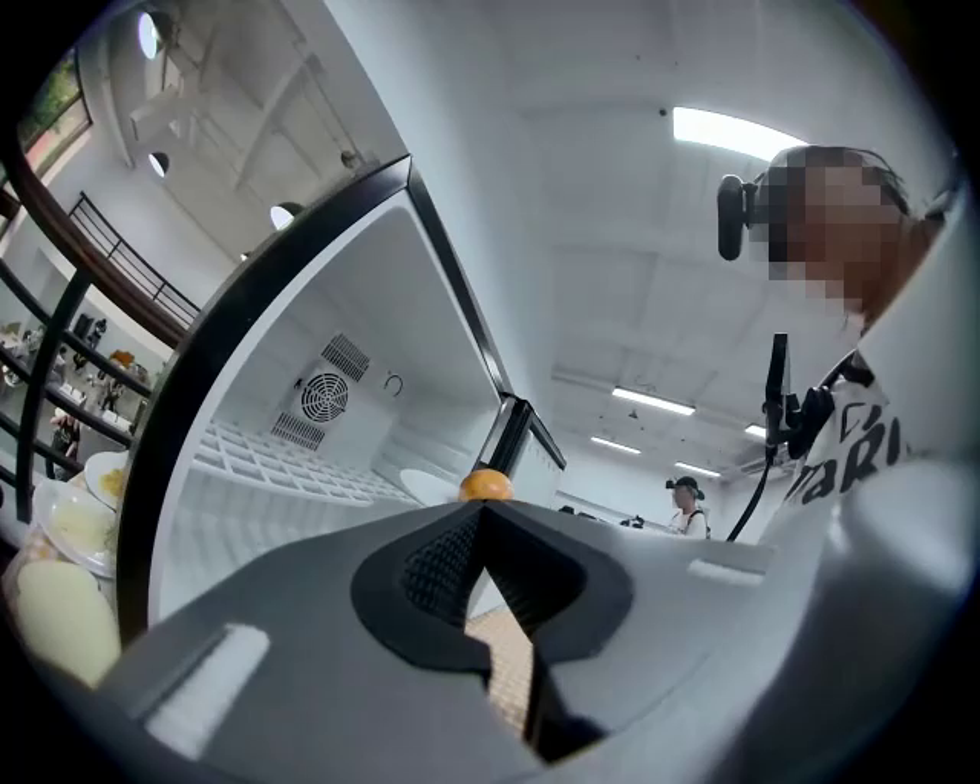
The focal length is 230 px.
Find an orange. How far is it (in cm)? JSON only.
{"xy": [486, 487], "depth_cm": 27.7}
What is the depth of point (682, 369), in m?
3.131
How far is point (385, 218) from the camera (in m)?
0.150
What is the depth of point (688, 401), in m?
3.598
